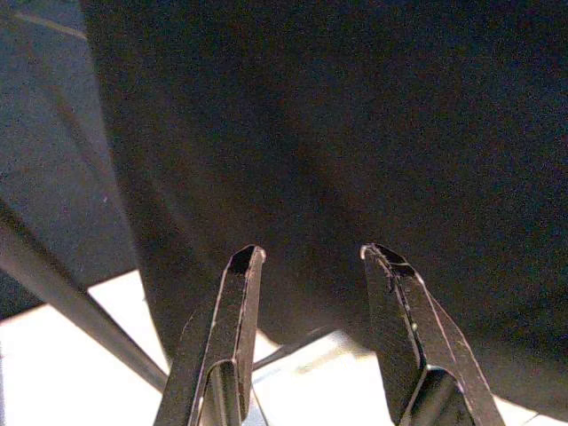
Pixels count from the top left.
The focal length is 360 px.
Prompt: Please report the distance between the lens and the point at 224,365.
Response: About 6.7 centimeters from the camera.

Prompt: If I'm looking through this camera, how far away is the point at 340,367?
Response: Somewhere near 76.8 centimeters.

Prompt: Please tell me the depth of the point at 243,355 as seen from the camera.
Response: Roughly 7.4 centimeters.

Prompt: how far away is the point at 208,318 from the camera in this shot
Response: Estimated at 7.7 centimeters.

